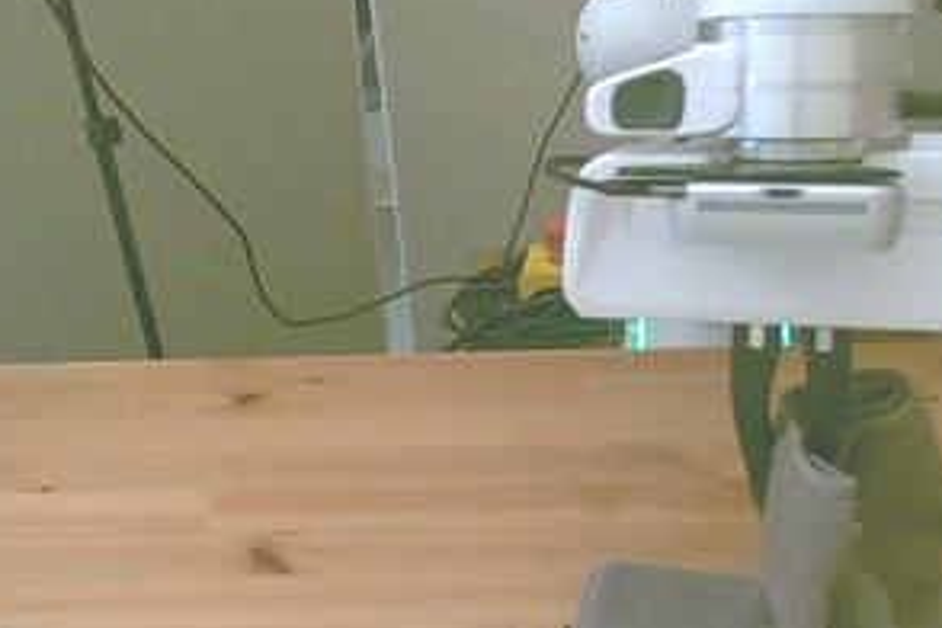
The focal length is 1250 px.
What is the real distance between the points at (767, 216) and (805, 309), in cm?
4.3
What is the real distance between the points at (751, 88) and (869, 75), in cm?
4.5
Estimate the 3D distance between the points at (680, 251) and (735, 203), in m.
0.03
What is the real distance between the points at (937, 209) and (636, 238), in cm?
12.4
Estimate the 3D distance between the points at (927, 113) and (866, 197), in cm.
4.0
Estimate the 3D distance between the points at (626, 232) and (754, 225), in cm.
5.5
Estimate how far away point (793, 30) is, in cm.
47.3
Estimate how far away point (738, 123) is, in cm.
49.3
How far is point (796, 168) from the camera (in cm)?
50.0
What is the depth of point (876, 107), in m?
0.48
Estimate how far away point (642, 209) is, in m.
0.54
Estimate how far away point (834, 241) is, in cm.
51.8
